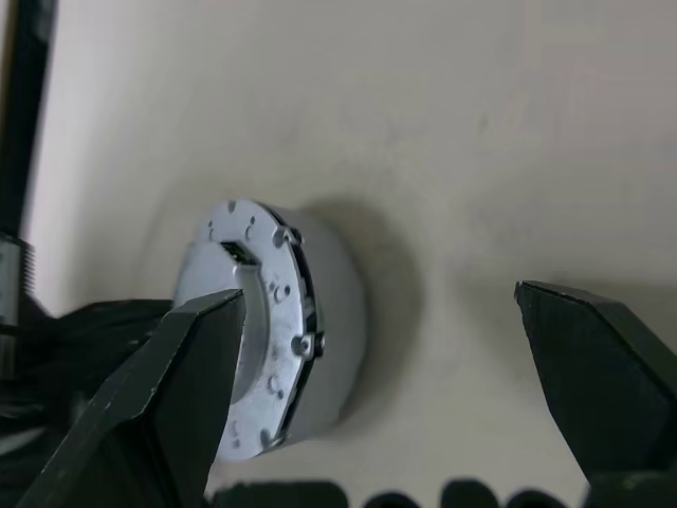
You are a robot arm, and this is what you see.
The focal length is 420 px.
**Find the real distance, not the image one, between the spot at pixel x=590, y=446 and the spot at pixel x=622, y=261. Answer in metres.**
About 0.049m apart.

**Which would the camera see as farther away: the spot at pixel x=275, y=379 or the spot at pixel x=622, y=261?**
The spot at pixel x=275, y=379, I'd say.

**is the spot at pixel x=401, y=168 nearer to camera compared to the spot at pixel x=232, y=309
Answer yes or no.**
No

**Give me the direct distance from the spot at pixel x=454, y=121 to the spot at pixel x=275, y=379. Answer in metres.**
roughly 0.100m

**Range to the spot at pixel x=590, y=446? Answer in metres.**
Roughly 0.075m.

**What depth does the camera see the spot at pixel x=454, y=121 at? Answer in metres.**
About 0.133m from the camera.

